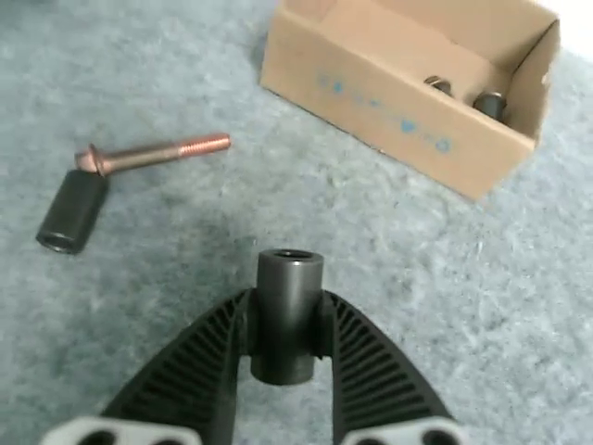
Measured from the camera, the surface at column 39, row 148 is 8 inches away.
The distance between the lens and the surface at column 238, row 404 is 6 inches.
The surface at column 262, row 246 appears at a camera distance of 8 inches.
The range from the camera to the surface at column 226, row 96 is 10 inches.
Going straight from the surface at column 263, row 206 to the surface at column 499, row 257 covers 5 inches.
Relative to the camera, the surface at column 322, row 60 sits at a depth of 9 inches.
